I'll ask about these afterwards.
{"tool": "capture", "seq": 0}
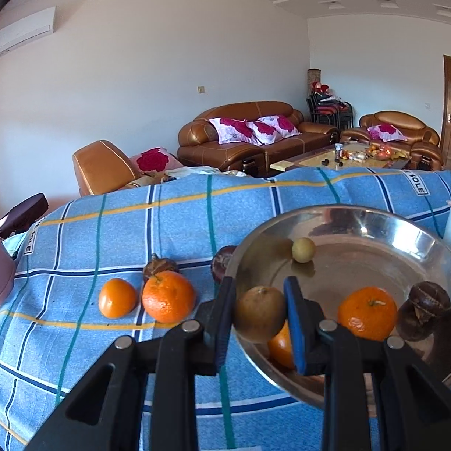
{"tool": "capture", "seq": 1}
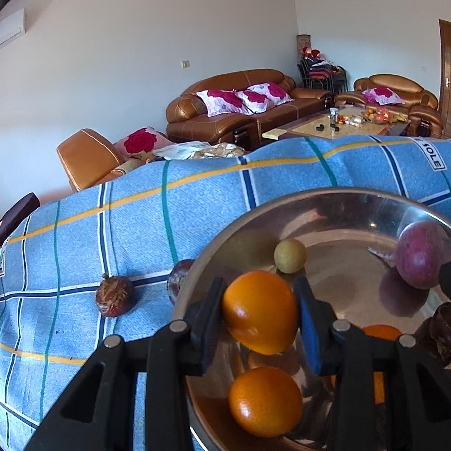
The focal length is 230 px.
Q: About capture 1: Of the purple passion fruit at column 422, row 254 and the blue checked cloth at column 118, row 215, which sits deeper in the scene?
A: The blue checked cloth.
